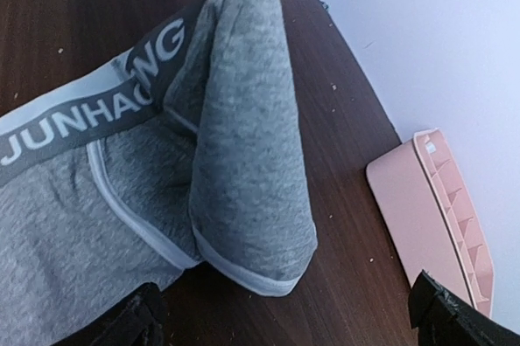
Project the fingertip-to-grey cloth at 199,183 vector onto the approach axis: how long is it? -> 4.1 centimeters from the fingertips.
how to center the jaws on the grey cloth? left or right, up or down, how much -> Roughly 3.8 centimeters left and 2.4 centimeters up.
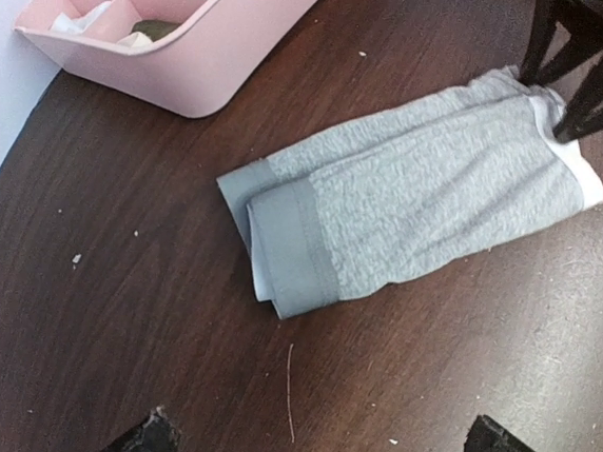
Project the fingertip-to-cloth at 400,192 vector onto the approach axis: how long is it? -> 12.0 centimeters from the fingertips.
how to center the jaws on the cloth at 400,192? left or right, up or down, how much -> Roughly 4.4 centimeters right and 4.3 centimeters up.
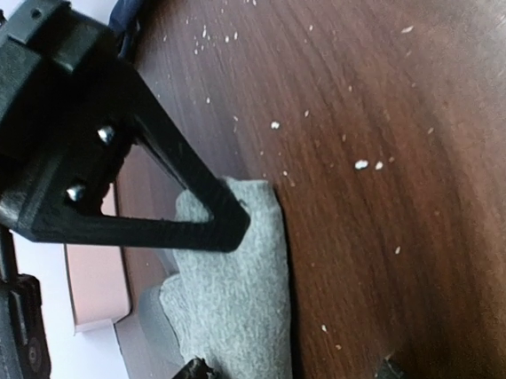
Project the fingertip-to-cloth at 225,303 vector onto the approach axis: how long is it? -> 2.4 centimeters from the fingertips.
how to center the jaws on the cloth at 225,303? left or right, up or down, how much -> Roughly 2.5 centimeters left and 1.3 centimeters up.
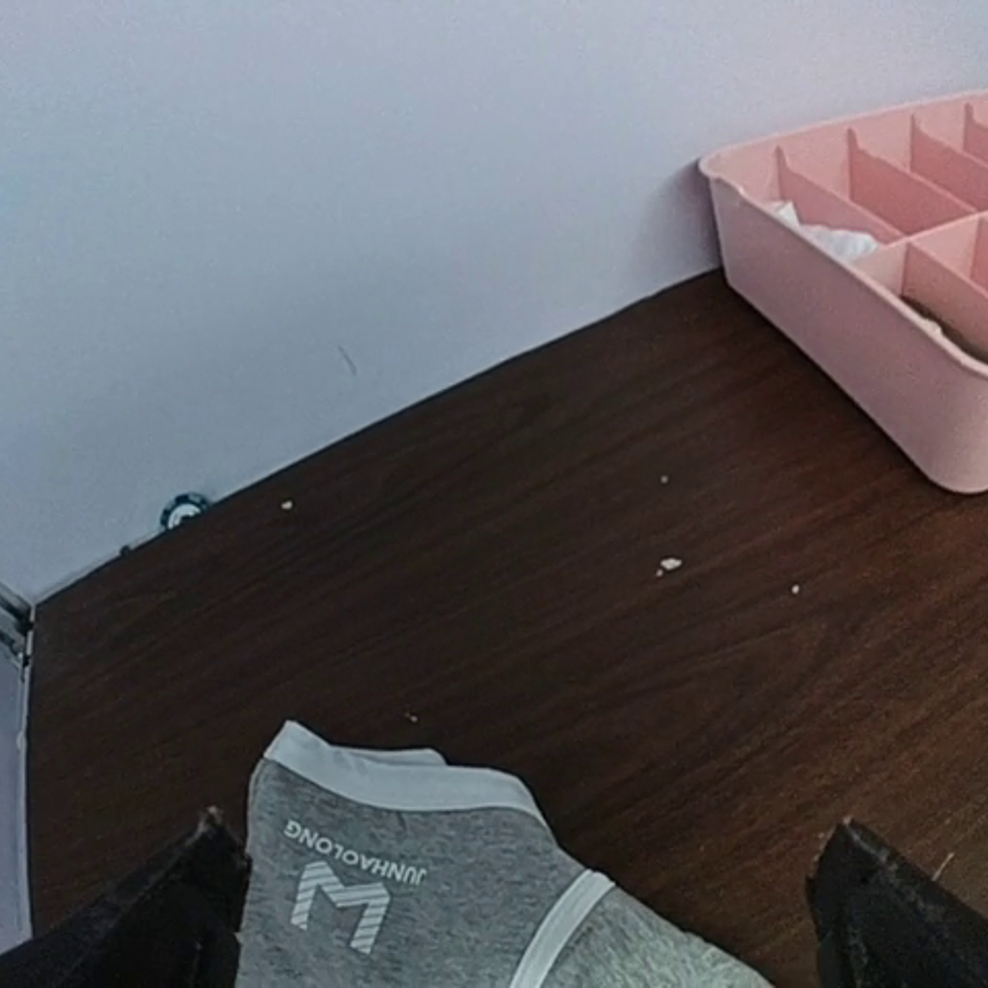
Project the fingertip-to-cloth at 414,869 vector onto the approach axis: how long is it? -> 9.2 centimeters from the fingertips.
